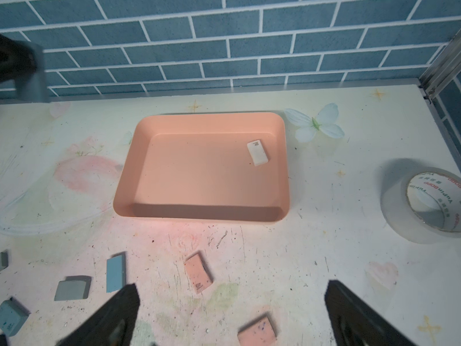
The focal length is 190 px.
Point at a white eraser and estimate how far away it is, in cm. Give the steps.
Position in the image: (258, 153)
Edge pixels: (253, 141), (262, 164)
Size in the image = sqrt((262 - 253)**2 + (164 - 141)**2) = 25 px
Physical size ~ 4.8 cm
Distance = focal length * physical size / size in the image = 190 * 4.8 / 25 = 36.5 cm
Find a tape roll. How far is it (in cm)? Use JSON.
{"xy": [432, 206], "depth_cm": 29.6}
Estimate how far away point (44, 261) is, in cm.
32.2
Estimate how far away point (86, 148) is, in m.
0.422
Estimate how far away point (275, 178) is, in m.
0.345
